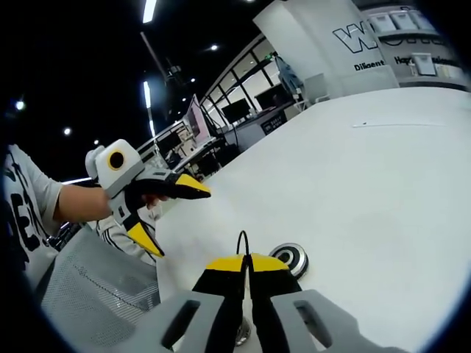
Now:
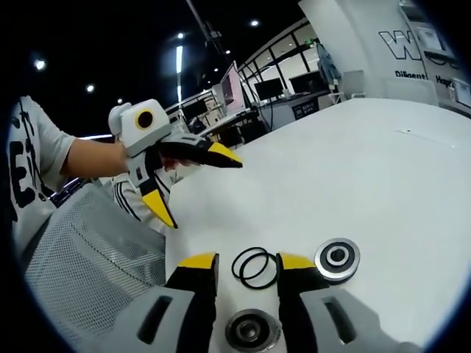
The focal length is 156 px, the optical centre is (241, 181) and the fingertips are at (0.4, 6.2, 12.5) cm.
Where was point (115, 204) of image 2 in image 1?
[108, 245]
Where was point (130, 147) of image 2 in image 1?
[109, 188]
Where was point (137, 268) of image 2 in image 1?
[140, 302]
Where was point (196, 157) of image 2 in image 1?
[167, 191]
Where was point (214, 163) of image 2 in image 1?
[184, 196]
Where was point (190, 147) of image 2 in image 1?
[161, 182]
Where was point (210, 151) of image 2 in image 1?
[178, 184]
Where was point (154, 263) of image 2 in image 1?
[153, 295]
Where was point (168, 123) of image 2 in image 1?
[139, 161]
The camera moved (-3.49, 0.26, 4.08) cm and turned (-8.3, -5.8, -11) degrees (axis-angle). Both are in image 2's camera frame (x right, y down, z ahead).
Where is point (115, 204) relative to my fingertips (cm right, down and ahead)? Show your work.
Match in image 1: (108, 245)
Lens distortion: too large to triangulate
Depth by eye ≈ 21.4 cm
Right of the camera ≈ -23.1 cm
Down from the camera ≈ 4.2 cm
From the fingertips = (right, down, depth) − fingertips = (-23.1, 4.2, 21.4) − (0.4, 6.2, 12.5) = (-23.5, -2.0, 8.9) cm
Would the fingertips close on that exact spot? no
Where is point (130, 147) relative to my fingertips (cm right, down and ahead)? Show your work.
Match in image 1: (109, 188)
Lens distortion: too large to triangulate
Depth by eye ≈ 17.0 cm
Right of the camera ≈ -15.1 cm
Down from the camera ≈ -4.6 cm
From the fingertips = (right, down, depth) − fingertips = (-15.1, -4.6, 17.0) − (0.4, 6.2, 12.5) = (-15.5, -10.8, 4.5) cm
Would the fingertips close on that exact spot? no
